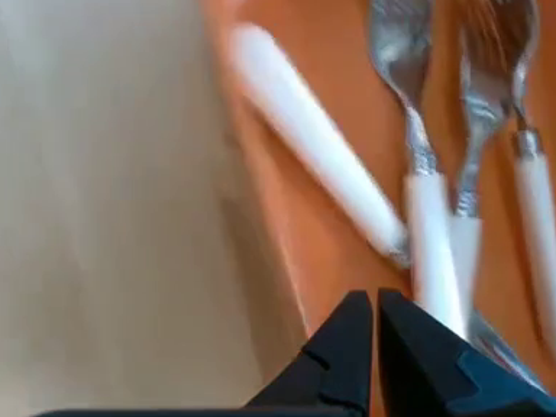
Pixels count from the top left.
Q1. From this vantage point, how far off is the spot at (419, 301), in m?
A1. 0.157 m.

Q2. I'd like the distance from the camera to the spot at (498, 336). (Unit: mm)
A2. 176 mm.

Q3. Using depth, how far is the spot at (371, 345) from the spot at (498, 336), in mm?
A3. 127 mm.

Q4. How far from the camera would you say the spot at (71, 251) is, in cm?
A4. 14.5 cm.

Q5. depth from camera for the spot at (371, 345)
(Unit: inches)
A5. 3.0 in.

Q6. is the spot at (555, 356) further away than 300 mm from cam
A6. No.

